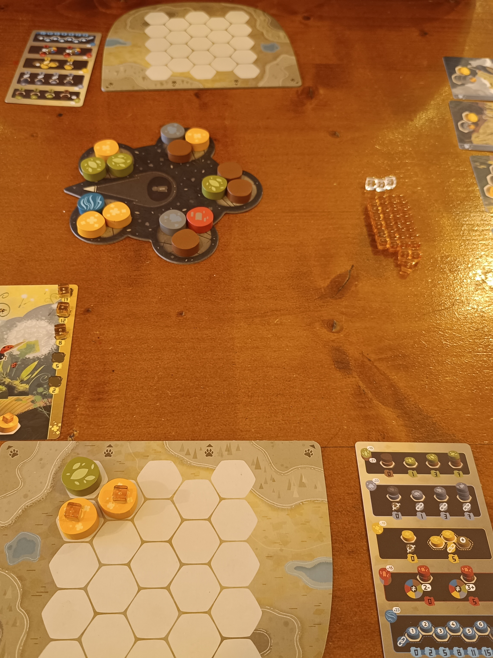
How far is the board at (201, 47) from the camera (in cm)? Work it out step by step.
Endpoints: (103, 53), (292, 48)
Actual span ≈ 19.2 cm
Span in pixels = √((292 − 103)² + (53 − 48)²) = 189 px
Focal length ≈ 610 px
Distance = focal length × actual span / span in pixels = 610 × 19.2 / 189 = 62.0 cm
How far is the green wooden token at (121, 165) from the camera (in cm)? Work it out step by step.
Endpoints: (106, 163), (133, 163)
Actual span ≈ 2.2 cm
Span in pixels = 133 − 106 = 27 px
Distance = focal length × actual span / span in pixels = 610 × 2.2 / 27 = 49.7 cm
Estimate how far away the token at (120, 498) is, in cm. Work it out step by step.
Endpoints: (117, 478), (117, 519)
Actual span ≈ 2.3 cm
Span in pixels = 519 − 478 = 41 px
Distance = focal length × actual span / span in pixels = 610 × 2.3 / 41 = 34.2 cm
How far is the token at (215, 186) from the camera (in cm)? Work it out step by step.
Endpoints: (201, 185), (226, 185)
Actual span ≈ 2.1 cm
Span in pixels = 226 − 201 = 25 px
Distance = focal length × actual span / span in pixels = 610 × 2.1 / 25 = 51.2 cm
